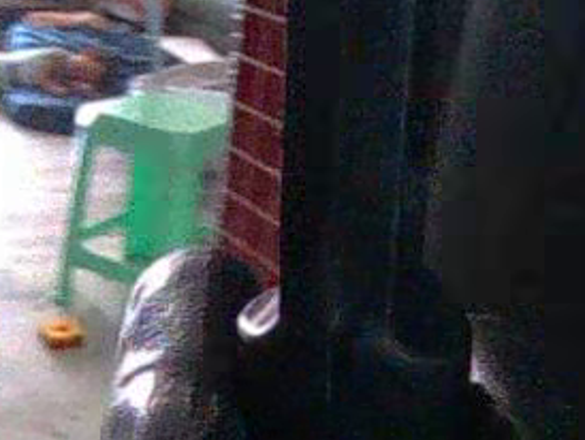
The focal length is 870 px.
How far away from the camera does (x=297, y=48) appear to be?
69mm

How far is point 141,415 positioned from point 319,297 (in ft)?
0.060

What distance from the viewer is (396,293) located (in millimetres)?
71

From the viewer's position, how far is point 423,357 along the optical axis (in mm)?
70

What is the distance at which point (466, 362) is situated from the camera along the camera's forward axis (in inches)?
2.89

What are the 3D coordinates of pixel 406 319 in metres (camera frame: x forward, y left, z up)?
(0.071, -0.009, -0.008)

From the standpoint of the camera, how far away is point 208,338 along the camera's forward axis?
82 mm

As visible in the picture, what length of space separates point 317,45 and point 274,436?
3.2cm

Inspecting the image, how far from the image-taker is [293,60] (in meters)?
0.072

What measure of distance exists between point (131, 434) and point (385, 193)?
0.094 ft

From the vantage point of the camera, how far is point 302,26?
68mm

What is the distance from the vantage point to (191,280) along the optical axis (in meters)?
0.091

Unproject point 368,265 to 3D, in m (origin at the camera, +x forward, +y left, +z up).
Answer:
(0.070, -0.006, -0.004)

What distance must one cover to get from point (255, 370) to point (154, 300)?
0.070 ft

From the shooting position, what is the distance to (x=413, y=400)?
0.071 meters

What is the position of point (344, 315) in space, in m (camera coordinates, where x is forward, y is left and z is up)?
(0.070, -0.004, -0.008)
